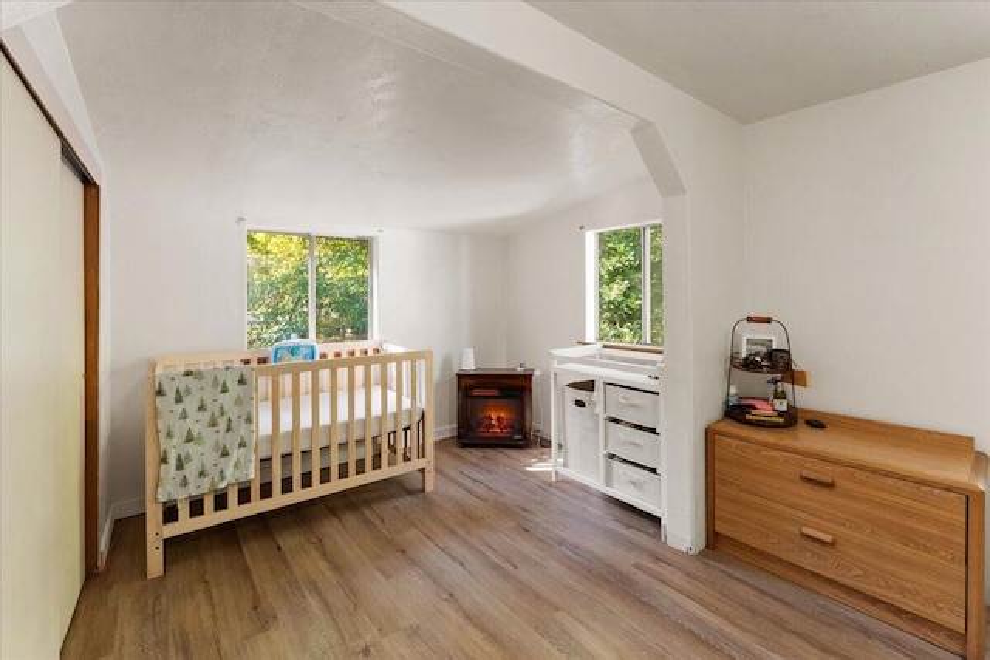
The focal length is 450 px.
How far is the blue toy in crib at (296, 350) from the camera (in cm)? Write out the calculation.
Opposite edges: (270, 350), (317, 347)
Real span ≈ 34.3 cm
Span in pixels = √((317 - 270)² + (350 - 347)²) = 47 px
Distance from the camera = focal length · real span / span in pixels = 450 · 34.3 / 47 = 328.4 cm
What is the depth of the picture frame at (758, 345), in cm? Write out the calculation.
Opposite edges: (741, 345), (777, 346)
Real span ≈ 18.5 cm
Span in pixels = √((777 - 741)² + (346 - 345)²) = 36 px
Distance from the camera = focal length · real span / span in pixels = 450 · 18.5 / 36 = 231.2 cm
